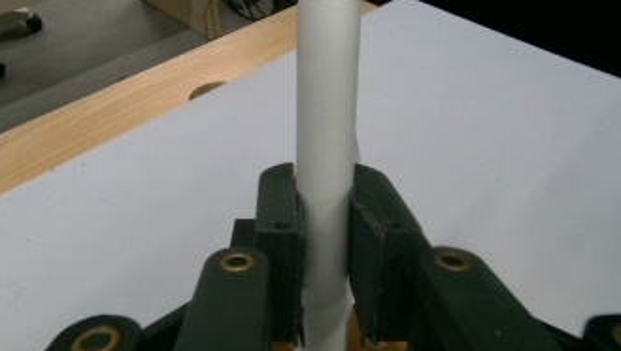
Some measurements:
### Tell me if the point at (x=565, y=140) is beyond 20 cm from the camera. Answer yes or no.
Yes.

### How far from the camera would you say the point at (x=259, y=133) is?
30.2 cm, roughly.

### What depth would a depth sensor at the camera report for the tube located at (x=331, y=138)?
Its depth is about 8.8 cm.

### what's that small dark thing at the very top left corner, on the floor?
looks like a chair caster wheel

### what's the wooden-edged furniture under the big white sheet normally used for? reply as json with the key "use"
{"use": "working at or putting things on"}

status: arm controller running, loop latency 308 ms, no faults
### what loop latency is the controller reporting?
the loop latency is 308 ms.

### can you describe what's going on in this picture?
a dark gripper has its two fingers on either side of an upright white cylinder. below is a desk with a wooden edge, mostly covered by a large white sheet. there's a grey floor in the background at the top left.

